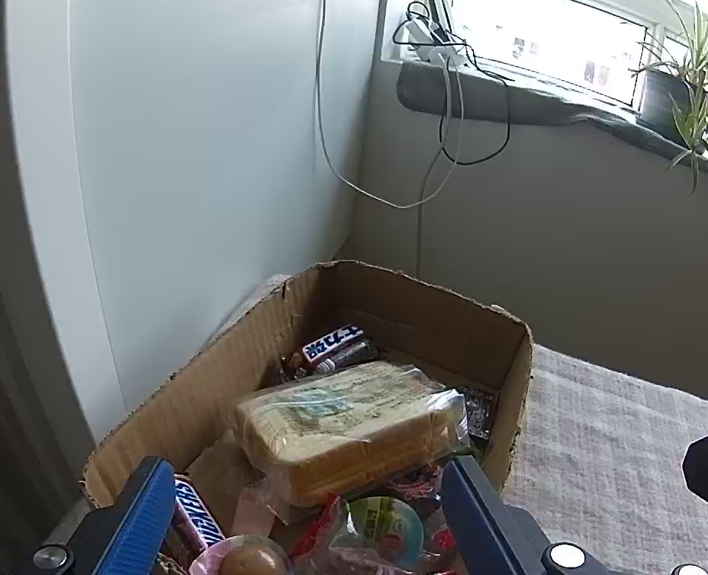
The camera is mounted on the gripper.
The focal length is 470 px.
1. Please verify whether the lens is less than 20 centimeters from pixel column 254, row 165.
no
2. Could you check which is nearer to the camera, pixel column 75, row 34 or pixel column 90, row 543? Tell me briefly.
Pixel column 90, row 543.
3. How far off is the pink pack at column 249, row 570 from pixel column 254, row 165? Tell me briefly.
Roughly 31.6 centimeters in a straight line.
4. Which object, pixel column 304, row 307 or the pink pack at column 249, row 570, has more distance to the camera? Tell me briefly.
Probably pixel column 304, row 307.
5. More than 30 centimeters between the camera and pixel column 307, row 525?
no
